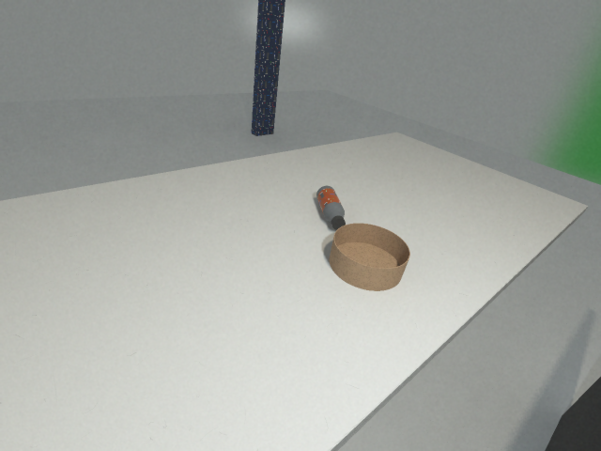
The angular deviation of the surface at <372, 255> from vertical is 90 degrees.
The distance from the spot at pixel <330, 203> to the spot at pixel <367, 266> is 23.7cm.
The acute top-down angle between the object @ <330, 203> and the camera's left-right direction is 82 degrees.
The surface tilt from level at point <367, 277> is 89 degrees.
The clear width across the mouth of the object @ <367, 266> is 14.5cm.
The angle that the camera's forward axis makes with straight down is 58 degrees.
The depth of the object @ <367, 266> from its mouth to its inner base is 4.8cm.
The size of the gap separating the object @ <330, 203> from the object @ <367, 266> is 4.0cm.
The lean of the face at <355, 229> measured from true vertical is 0 degrees.
